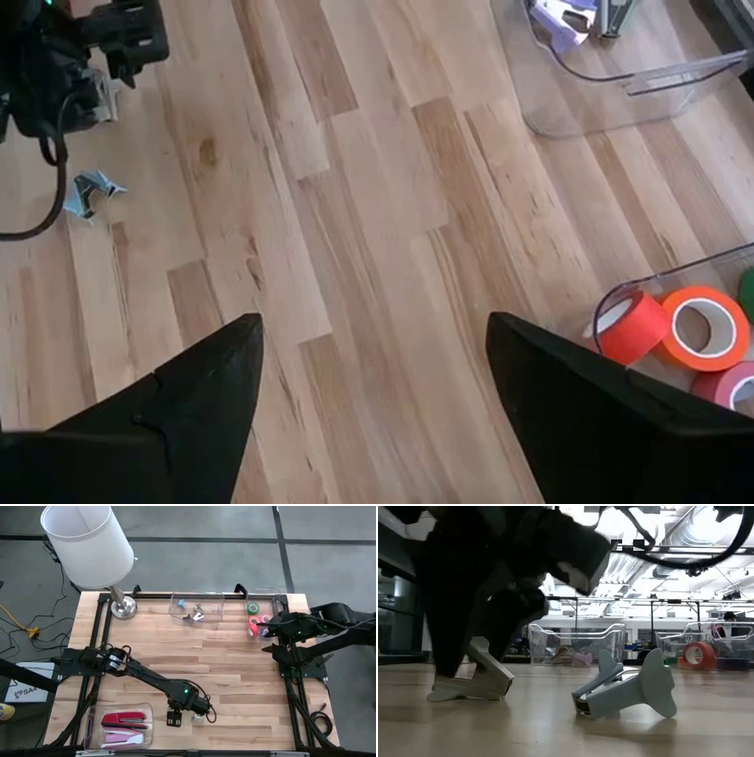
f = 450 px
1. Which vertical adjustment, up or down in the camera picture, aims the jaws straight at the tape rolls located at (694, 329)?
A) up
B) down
B) down
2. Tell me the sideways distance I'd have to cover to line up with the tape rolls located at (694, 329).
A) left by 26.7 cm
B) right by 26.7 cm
B) right by 26.7 cm
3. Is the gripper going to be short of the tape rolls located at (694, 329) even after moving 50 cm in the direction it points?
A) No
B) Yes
A) No
